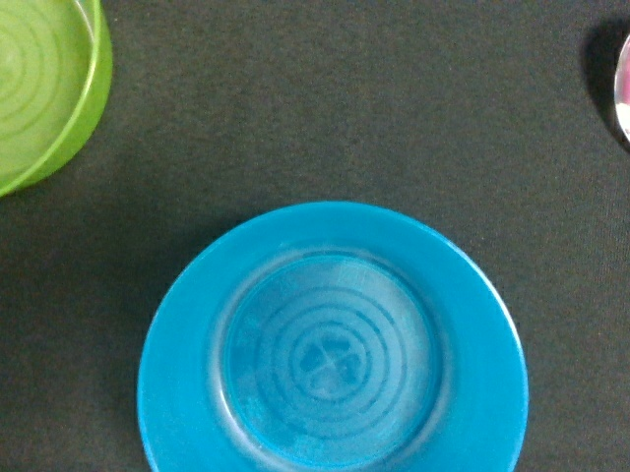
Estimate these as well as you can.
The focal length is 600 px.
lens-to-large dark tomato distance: not in view
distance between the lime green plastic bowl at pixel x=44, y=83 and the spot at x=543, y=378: 0.22 m
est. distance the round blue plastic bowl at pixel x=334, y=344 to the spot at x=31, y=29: 0.17 m
